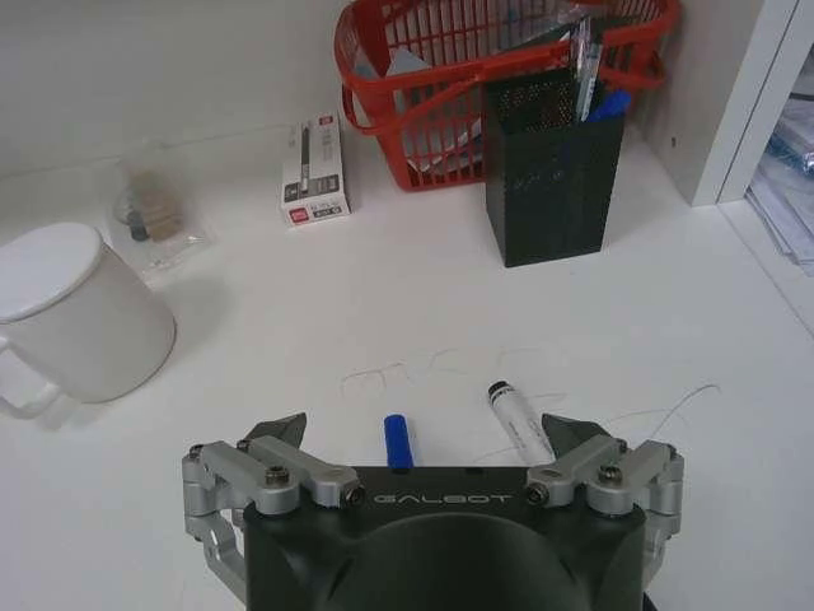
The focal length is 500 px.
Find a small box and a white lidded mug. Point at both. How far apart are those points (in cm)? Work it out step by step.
Small box: at (316, 166), depth ~ 45.9 cm
White lidded mug: at (70, 313), depth ~ 30.0 cm
Difference across the image ~ 18.2 cm
Depth difference = 45.9 - 30.0 = 15.9 cm
Distance = sqrt(difference across the image**2 + depth difference**2) = sqrt(18.2**2 + 15.9**2) = 24.2 cm
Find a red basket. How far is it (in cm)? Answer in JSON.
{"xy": [434, 75], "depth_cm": 33.9}
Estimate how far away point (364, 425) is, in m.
0.310
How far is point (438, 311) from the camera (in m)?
0.357
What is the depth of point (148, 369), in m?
0.355
